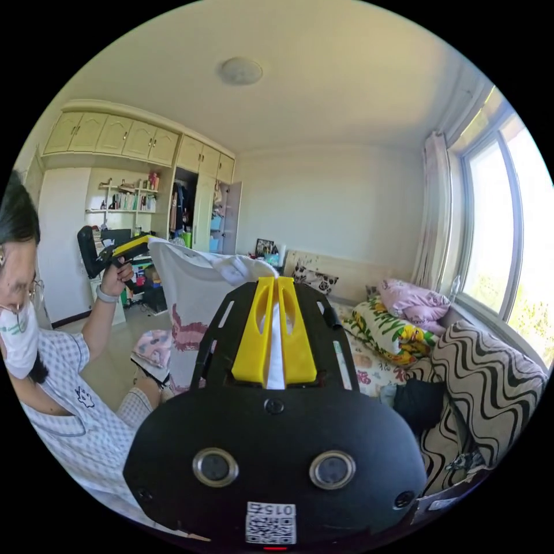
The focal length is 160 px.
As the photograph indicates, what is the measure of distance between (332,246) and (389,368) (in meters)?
2.031

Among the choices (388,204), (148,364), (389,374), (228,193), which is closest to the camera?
(148,364)

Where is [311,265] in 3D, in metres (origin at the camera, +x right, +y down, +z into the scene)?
(0.640, -0.287, 2.748)

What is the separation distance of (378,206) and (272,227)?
6.330 ft

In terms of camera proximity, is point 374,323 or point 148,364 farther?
point 374,323

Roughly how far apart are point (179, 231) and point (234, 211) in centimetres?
127.3

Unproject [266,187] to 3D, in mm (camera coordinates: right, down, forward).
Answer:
(-155, -1816, 2837)

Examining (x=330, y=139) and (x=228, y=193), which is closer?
(x=330, y=139)

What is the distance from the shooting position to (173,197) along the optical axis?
87.55 inches

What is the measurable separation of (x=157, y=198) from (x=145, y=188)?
12.15 inches

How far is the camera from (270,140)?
2.321 m

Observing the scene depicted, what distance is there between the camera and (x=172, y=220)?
232.9 centimetres

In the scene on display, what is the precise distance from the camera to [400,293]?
4.365 feet

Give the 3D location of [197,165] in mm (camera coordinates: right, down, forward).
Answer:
(-1383, -2062, 2243)

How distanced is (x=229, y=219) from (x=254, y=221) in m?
0.657

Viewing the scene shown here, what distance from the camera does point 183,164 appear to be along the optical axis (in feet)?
6.598

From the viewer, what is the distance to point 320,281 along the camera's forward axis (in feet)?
8.133

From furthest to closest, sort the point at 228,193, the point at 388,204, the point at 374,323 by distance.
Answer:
the point at 228,193
the point at 388,204
the point at 374,323

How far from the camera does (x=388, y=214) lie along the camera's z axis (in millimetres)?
2041

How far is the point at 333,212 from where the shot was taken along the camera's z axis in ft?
8.041

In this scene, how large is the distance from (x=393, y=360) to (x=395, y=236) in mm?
1901

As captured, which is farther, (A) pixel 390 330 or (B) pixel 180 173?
(B) pixel 180 173

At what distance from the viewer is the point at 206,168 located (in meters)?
2.445
